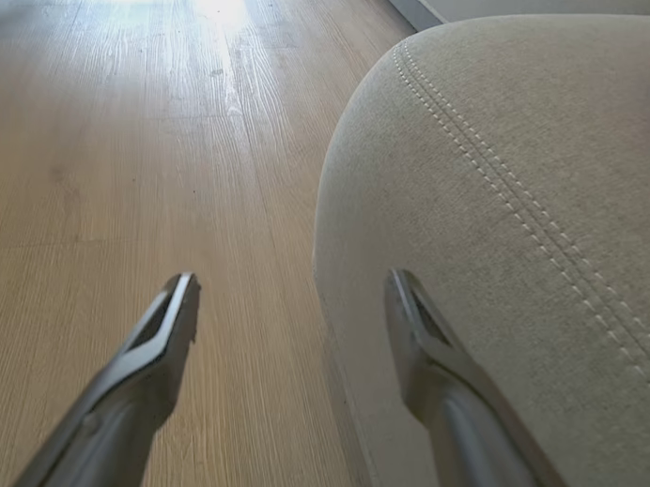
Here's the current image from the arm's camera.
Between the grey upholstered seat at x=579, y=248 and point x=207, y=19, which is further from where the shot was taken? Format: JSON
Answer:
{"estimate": "point x=207, y=19"}
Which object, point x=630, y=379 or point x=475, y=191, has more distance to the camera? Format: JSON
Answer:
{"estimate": "point x=475, y=191"}
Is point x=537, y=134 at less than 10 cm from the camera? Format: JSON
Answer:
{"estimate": false}
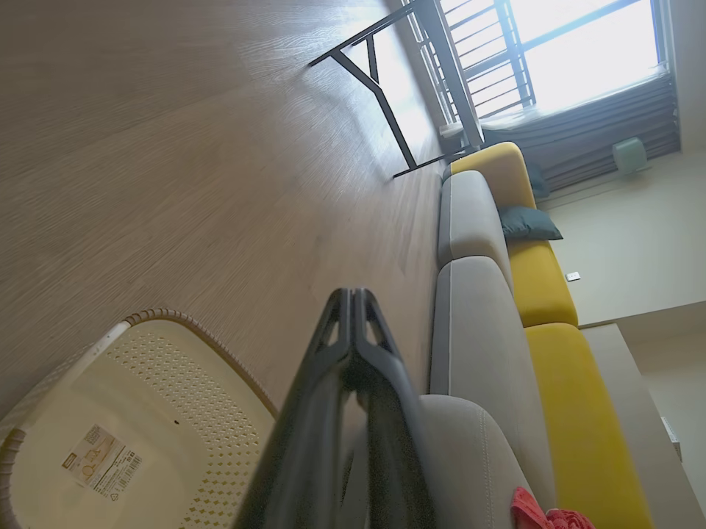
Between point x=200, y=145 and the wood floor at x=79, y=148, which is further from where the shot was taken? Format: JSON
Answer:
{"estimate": "point x=200, y=145"}
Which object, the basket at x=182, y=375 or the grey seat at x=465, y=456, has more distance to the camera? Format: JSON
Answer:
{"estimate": "grey seat"}
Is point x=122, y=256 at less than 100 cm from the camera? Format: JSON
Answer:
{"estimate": true}
